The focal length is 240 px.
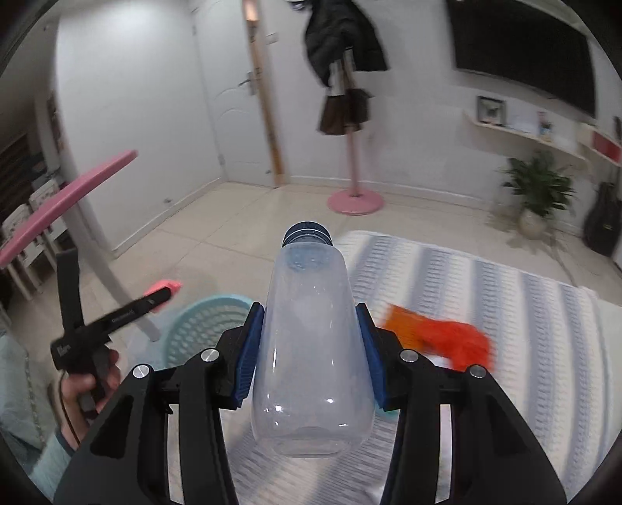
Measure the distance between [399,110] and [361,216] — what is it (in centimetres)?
74.1

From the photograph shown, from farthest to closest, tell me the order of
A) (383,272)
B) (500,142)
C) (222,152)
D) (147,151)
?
(222,152), (147,151), (500,142), (383,272)

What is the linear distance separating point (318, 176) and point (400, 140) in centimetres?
72.9

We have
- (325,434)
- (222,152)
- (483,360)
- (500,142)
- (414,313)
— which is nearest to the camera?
(325,434)

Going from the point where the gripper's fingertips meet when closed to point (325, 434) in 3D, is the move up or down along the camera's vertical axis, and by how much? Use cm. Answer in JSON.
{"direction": "down", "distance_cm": 2.4}

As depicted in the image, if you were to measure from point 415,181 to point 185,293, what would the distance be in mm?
1570

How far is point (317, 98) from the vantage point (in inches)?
56.33

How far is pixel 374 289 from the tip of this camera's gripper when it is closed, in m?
0.311

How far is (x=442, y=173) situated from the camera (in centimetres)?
134.9

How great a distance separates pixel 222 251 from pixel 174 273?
0.322 meters

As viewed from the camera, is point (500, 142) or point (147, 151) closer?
point (500, 142)

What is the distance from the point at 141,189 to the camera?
5.268 feet

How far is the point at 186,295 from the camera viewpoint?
106.3 cm

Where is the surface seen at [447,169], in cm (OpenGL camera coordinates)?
(88.8, 53.9, -132.0)

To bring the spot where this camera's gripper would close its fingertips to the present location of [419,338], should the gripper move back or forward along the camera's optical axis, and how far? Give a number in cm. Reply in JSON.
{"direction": "forward", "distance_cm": 17.3}

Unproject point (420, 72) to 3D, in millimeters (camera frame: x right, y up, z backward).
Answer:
(649, 1078, -1017)

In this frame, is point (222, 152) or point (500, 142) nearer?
point (500, 142)

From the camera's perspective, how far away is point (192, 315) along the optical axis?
0.536 meters

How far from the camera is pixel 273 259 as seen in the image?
3.948ft

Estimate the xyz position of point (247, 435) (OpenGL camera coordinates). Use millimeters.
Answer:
(-84, -241, -238)

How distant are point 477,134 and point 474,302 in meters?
1.299

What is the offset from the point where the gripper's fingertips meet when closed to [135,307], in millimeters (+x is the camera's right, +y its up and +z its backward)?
(-177, -19, -58)

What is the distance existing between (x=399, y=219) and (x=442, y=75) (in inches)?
38.09

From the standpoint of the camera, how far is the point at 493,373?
244 millimetres

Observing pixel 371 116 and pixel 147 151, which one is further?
pixel 147 151

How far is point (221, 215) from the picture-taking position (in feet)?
5.637

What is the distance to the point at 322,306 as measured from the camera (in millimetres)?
104
